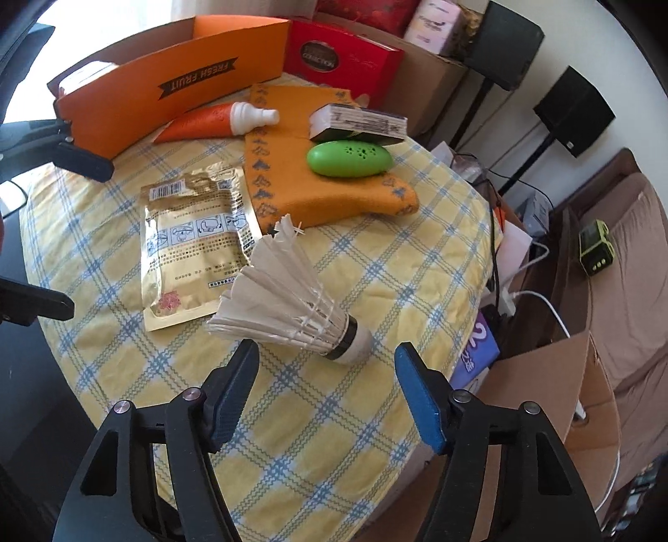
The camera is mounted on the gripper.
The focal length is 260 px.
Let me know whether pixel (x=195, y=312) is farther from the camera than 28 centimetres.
No

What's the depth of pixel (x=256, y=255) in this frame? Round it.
10 centimetres

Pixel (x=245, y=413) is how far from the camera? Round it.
12 centimetres

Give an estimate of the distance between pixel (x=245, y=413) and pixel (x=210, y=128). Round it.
23 centimetres

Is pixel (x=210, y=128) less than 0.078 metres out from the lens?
No

